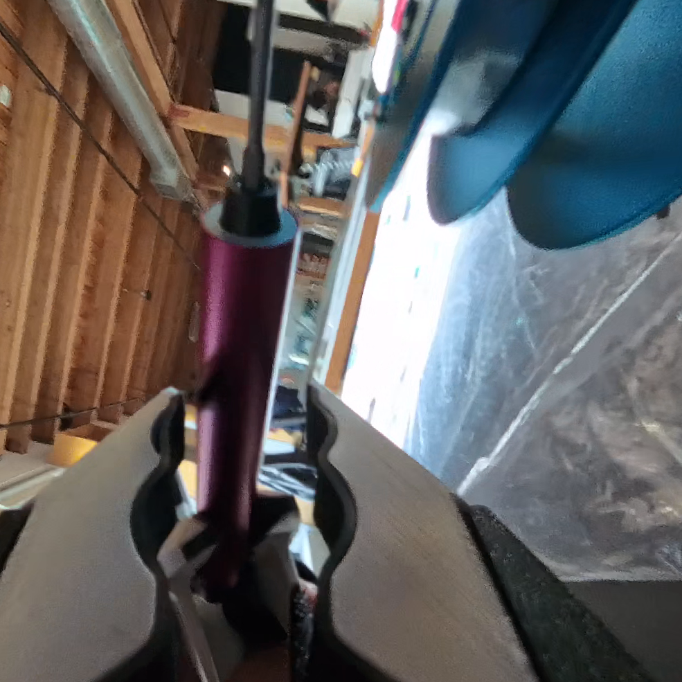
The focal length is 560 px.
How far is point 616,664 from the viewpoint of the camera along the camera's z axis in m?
0.07

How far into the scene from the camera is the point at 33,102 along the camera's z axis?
458.3 cm

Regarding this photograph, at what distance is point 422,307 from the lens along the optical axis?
0.41 meters

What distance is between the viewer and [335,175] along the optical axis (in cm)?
446.1

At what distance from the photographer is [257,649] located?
0.22 m

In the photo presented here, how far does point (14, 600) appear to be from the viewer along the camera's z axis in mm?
64

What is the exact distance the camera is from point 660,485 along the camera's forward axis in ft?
0.41
